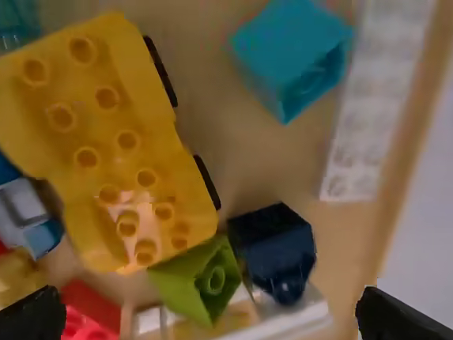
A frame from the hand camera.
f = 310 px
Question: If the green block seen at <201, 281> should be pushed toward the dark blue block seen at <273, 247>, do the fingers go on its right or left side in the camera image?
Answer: left

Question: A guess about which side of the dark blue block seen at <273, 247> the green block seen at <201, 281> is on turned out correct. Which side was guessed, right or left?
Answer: left

